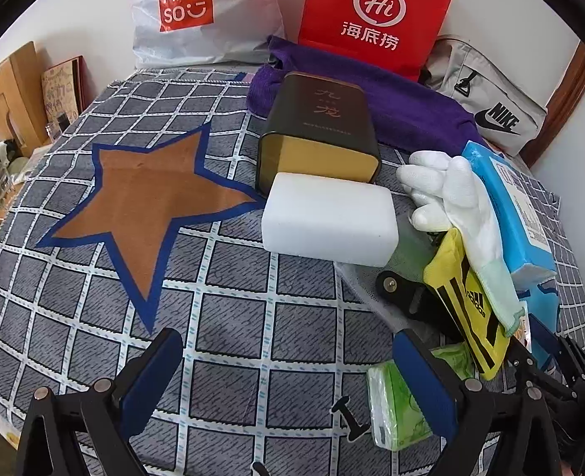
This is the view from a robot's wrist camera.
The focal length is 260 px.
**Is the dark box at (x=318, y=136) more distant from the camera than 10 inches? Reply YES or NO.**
NO

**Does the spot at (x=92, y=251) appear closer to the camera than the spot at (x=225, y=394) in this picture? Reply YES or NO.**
NO

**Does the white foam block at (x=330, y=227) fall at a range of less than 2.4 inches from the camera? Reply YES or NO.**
NO

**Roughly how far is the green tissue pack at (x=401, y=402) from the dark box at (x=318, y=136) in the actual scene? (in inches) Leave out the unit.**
6.3

